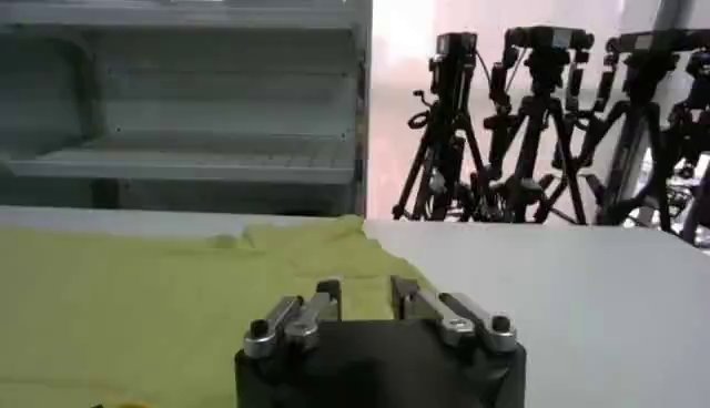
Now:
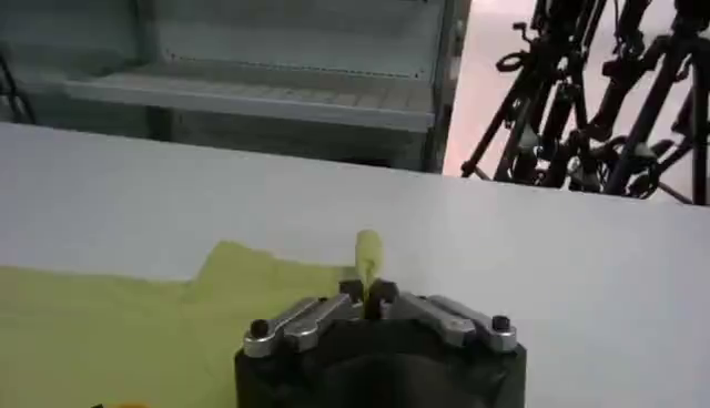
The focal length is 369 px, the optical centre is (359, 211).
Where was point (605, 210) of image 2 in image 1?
[453, 231]
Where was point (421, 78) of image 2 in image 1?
[347, 137]
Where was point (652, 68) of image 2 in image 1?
[522, 121]
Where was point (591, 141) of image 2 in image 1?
[490, 180]
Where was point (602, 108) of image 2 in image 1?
[491, 153]
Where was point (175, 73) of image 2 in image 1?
[121, 146]
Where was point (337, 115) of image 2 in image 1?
[272, 175]
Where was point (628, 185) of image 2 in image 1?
[524, 214]
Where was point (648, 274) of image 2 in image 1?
[465, 269]
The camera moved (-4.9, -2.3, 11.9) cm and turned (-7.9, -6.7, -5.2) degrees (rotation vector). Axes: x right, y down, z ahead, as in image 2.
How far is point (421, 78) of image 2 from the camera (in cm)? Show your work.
Match in image 1: (347, 137)
Lens distortion: small
Corrected for the turn = (347, 137) rotated by (7.9, 6.7, 5.2) degrees = (400, 83)
Disparity in x = 400 - 421 = -21 px
Pixels from centre = 400 - 359 = 41 px
Depth = (focal length * move right - pixels from centre * move ahead) / disparity = (369 * (-4.9) - 41 * 11.9) / (-21) = (-1808.1 - 487.9) / (-21) = -2296 / (-21) = 109.3 cm
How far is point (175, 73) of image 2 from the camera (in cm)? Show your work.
Match in image 1: (121, 146)
Lens distortion: small
Corrected for the turn = (121, 146) rotated by (7.9, 6.7, 5.2) degrees = (179, 79)
Disparity in y = 79 - 73 = 6 px, too small to triangulate
Depth by eye: about 102.4 cm
